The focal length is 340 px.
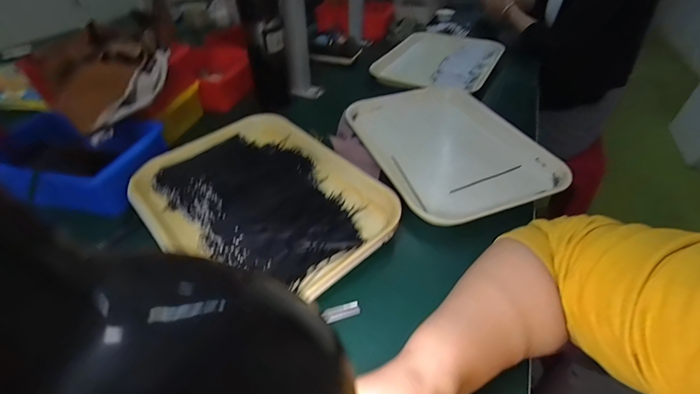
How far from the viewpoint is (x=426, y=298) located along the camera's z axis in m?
0.380

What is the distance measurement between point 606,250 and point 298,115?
0.528 metres

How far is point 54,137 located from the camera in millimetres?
528

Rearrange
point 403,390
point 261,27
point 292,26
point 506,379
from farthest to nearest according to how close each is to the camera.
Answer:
point 292,26 > point 261,27 > point 506,379 > point 403,390

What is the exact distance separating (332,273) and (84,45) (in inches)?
20.87

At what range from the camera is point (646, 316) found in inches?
7.49

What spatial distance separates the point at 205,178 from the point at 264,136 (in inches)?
4.77

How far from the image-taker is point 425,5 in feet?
3.342

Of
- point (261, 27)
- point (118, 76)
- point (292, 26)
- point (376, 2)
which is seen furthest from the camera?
point (376, 2)

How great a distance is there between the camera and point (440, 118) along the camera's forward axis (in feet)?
1.984

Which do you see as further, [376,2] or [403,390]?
[376,2]

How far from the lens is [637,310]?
19.5 centimetres

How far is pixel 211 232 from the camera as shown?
14.32 inches

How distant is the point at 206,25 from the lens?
97.9cm

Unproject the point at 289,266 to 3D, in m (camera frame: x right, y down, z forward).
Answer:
(-0.061, 0.070, 0.342)

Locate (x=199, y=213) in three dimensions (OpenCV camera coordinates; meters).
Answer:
(-0.170, 0.018, 0.383)

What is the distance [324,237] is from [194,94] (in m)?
0.390

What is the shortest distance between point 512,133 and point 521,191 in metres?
0.118

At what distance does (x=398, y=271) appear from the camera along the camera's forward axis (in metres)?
0.390

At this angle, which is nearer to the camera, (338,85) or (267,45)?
(267,45)

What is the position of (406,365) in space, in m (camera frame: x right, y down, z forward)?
(0.033, 0.099, 0.198)

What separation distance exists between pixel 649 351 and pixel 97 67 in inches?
23.62
